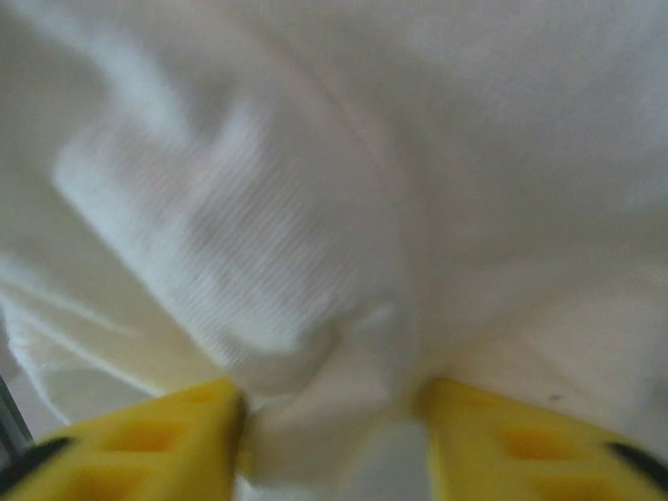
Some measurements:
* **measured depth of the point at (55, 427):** 11.8 inches
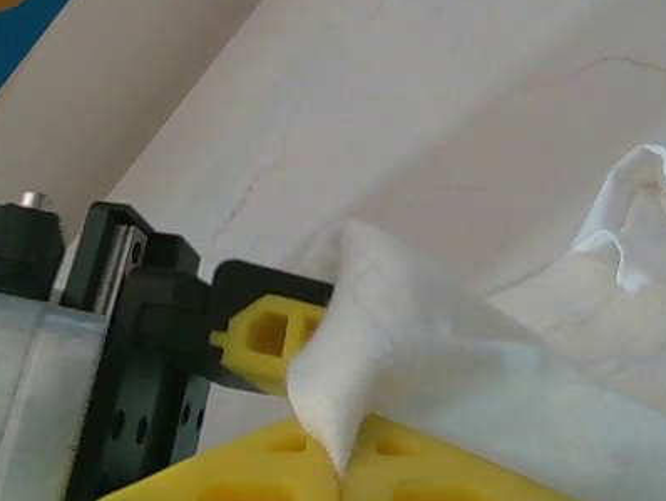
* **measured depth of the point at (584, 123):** 14.4 inches
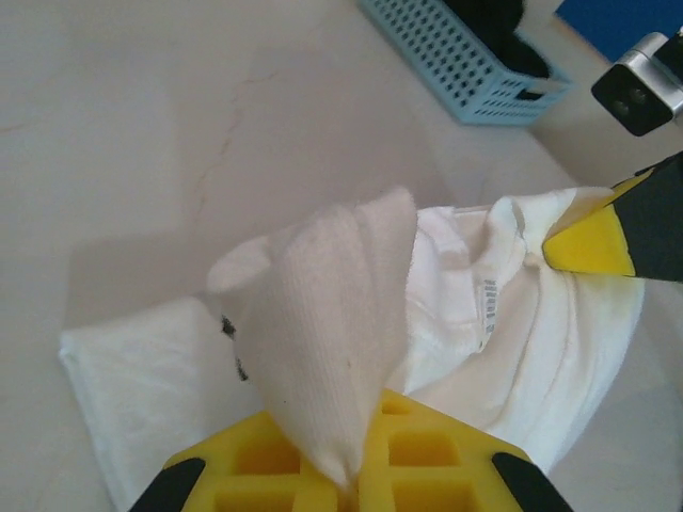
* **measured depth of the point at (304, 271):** 2.5 inches
